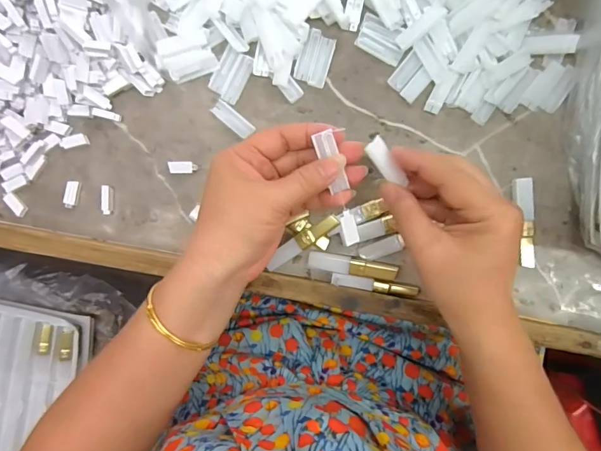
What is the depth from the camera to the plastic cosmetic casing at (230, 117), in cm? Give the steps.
Edge pixels: (215, 104), (250, 135)
Actual size across the view ≈ 4.1 cm
Size in the image = √((250 − 215)² + (135 − 104)²) = 47 px
Focal length ≈ 420 px
Depth = focal length × actual size ÷ size in the image = 420 × 4.1 ÷ 47 = 36.6 cm
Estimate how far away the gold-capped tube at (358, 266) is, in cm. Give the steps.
Edge pixels: (307, 259), (398, 273)
Actual size across the view ≈ 7.9 cm
Size in the image = √((398 − 307)² + (273 − 259)²) = 92 px
Depth = focal length × actual size ÷ size in the image = 420 × 7.9 ÷ 92 = 36.1 cm
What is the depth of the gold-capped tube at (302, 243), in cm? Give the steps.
Edge pixels: (267, 263), (339, 221)
Actual size across the view ≈ 7.1 cm
Size in the image = √((339 − 267)² + (263 − 221)²) = 83 px
Depth = focal length × actual size ÷ size in the image = 420 × 7.1 ÷ 83 = 35.9 cm
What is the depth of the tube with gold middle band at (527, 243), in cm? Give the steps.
Edge pixels: (522, 177), (526, 268)
Actual size across the view ≈ 7.7 cm
Size in the image = √((526 − 522)² + (268 − 177)²) = 91 px
Depth = focal length × actual size ÷ size in the image = 420 × 7.7 ÷ 91 = 35.5 cm
